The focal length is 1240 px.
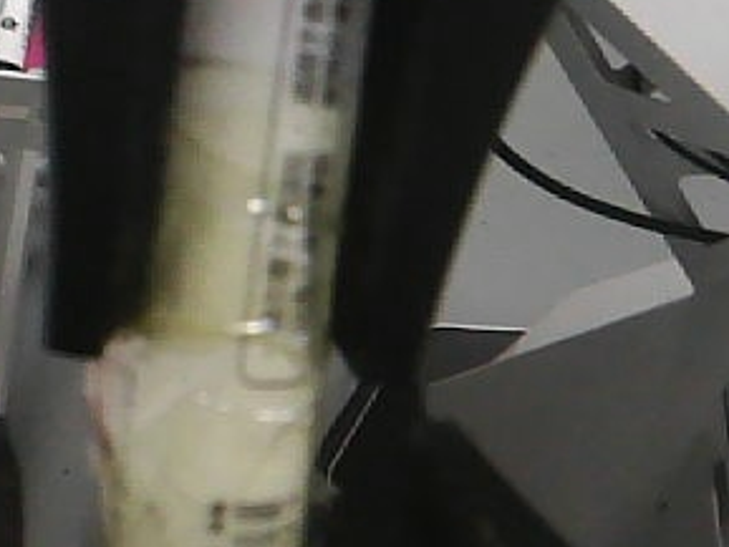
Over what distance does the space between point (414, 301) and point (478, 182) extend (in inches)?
0.41

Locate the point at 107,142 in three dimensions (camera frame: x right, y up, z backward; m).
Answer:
(-0.017, 0.008, -0.080)

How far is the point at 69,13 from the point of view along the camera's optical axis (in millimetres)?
75

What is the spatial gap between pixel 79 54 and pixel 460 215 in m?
0.028

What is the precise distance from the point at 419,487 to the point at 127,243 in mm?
36

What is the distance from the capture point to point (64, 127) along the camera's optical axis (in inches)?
3.13

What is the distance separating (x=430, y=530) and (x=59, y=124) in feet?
0.148

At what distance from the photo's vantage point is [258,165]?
7.9 cm

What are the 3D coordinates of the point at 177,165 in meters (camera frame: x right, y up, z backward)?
(-0.012, 0.007, -0.080)

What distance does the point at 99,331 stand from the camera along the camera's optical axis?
0.283ft

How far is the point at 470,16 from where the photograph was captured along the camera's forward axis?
0.076 m

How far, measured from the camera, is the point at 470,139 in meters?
0.081

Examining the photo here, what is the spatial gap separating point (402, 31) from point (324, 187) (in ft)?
0.037

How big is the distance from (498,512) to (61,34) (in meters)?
0.050

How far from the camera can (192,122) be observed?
0.258ft

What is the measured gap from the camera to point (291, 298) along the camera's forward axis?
83mm

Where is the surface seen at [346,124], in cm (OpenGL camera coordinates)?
(-0.1, 0.9, -7.9)

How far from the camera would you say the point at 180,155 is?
8.0 cm
